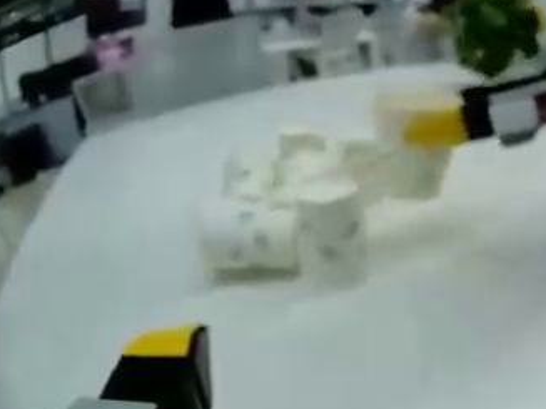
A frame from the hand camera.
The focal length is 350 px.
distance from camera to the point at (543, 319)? 7.9 inches
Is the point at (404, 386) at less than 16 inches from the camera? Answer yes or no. yes
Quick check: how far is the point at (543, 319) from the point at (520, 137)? 5.6 inches
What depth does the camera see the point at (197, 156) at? 26.4 inches
